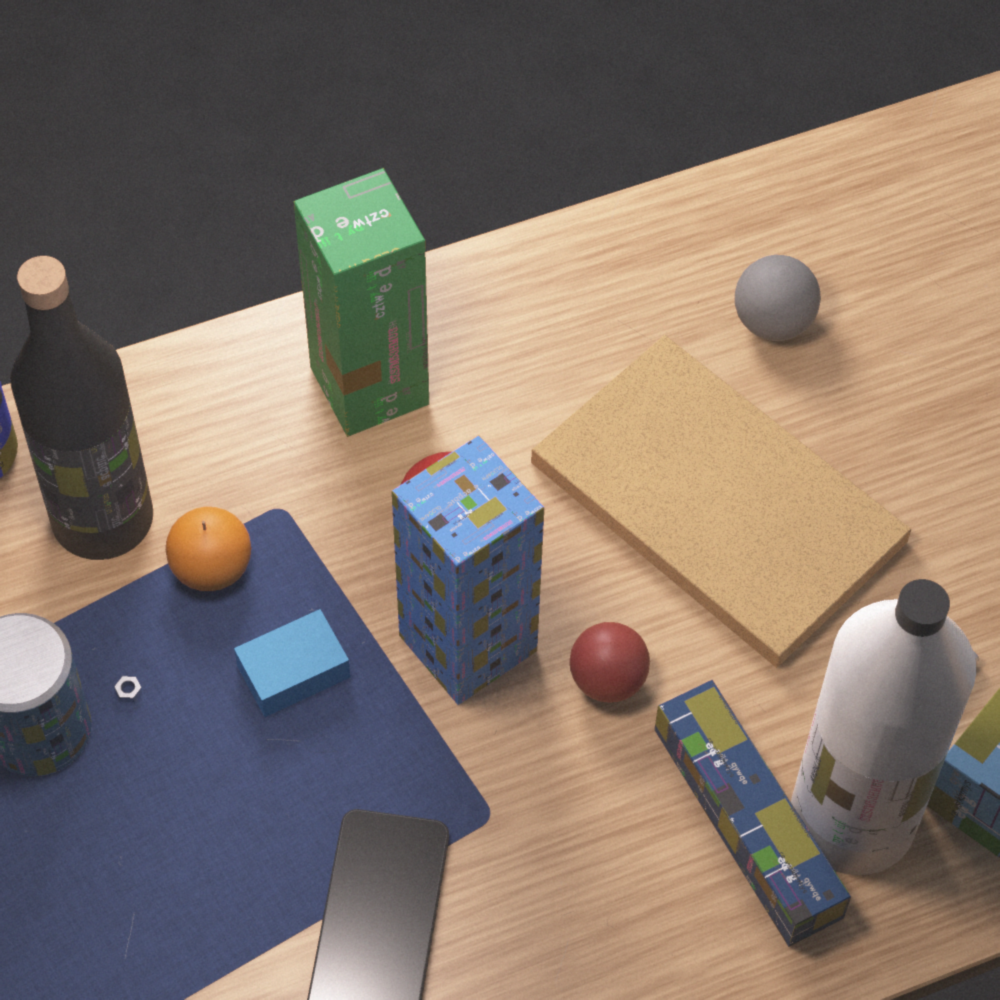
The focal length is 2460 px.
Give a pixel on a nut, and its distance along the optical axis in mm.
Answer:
[125,683], 1746 mm

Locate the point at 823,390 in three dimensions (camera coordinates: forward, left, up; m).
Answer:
(1.886, -0.248, 0.084)

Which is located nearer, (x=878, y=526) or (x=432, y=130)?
(x=878, y=526)

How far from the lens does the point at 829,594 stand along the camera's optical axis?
1.77 m

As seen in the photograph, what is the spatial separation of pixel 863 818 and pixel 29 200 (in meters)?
1.79

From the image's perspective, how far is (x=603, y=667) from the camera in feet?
5.59

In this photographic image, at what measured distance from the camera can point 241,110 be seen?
10.368 ft

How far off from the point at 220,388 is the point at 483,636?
1.097 feet

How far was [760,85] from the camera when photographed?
10.467 feet

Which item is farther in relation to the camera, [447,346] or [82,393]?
[447,346]

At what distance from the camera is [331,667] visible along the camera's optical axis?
1.73m

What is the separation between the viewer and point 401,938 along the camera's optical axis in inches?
64.84

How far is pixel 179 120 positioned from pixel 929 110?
136.7cm

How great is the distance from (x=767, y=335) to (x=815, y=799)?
41.1cm

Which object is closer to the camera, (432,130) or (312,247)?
(312,247)

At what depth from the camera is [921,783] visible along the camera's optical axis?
5.141 feet

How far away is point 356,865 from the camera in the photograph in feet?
5.49

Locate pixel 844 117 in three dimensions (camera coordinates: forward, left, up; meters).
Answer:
(3.165, -0.443, 0.491)
